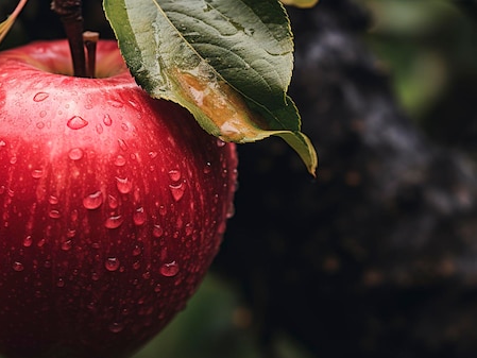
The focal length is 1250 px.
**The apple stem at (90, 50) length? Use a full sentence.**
The object referred to as the apple stem at (90, 50) is roughly 12 mm long.

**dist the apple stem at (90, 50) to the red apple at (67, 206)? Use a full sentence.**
The apple stem at (90, 50) and the red apple at (67, 206) are 50 mm apart.

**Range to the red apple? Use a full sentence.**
Seen from the camera, the red apple lies at a depth of 286 mm.

